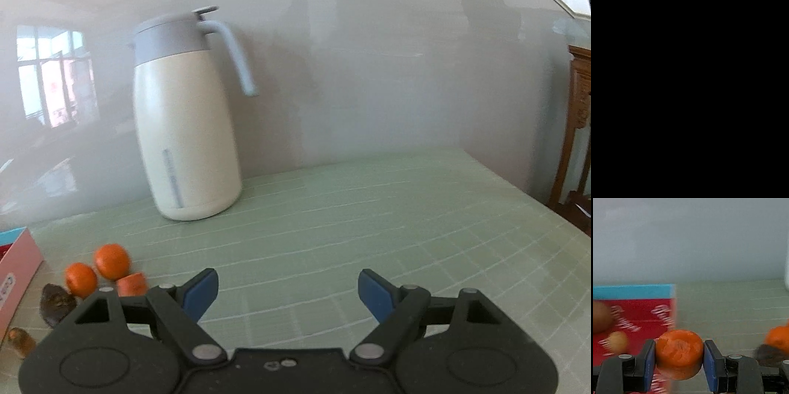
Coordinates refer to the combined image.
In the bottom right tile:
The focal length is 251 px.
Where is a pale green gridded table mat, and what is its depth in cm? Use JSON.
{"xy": [730, 309], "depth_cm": 38.8}
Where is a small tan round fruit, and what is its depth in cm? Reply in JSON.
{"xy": [618, 342], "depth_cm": 28.6}
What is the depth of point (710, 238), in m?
0.479
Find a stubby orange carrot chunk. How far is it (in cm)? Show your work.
Pixel: (679, 353)
Edge pixels: (679, 329), (679, 380)
Span in the image = 380 - 329 = 51 px
True span: about 2.8 cm
Distance from the camera = focal length * true span / span in the image = 251 * 2.8 / 51 = 13.8 cm
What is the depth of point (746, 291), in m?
0.439
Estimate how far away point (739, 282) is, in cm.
47.5
